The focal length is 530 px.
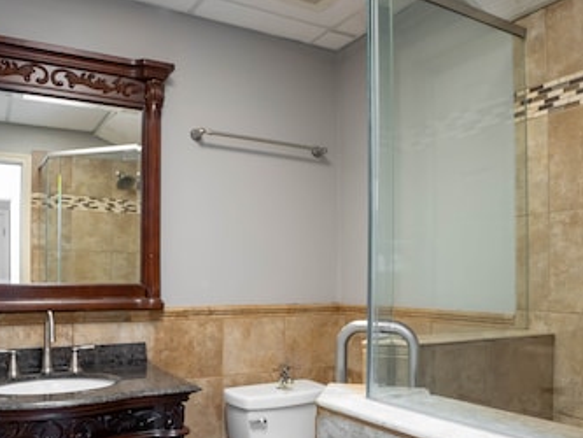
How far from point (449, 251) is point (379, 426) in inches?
49.3

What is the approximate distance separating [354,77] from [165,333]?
1523 mm

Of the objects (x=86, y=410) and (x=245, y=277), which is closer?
(x=86, y=410)

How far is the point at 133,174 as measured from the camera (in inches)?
84.0

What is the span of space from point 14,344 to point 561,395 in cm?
191

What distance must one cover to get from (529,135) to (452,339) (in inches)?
38.4

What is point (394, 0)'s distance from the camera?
133cm

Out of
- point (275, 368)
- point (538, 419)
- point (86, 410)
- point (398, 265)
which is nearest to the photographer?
point (538, 419)

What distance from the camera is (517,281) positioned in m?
1.97

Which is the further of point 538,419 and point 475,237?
point 475,237

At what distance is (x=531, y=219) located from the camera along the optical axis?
201 centimetres

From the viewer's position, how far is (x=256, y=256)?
2.42 meters

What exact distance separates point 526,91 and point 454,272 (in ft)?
2.57

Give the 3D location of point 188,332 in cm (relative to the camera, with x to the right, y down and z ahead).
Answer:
(-44, 49, 218)

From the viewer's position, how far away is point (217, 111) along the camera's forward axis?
2382 mm

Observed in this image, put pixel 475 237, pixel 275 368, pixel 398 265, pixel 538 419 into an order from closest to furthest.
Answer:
pixel 538 419
pixel 398 265
pixel 475 237
pixel 275 368

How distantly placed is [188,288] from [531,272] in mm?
1349

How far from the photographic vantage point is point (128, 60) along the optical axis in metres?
2.15

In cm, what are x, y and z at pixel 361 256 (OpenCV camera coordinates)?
(33, 19, 252)

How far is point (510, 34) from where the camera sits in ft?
6.84

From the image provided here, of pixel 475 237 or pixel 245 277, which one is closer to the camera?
pixel 475 237

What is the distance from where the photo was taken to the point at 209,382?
2197 millimetres

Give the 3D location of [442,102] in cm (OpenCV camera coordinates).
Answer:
(52, -39, 191)
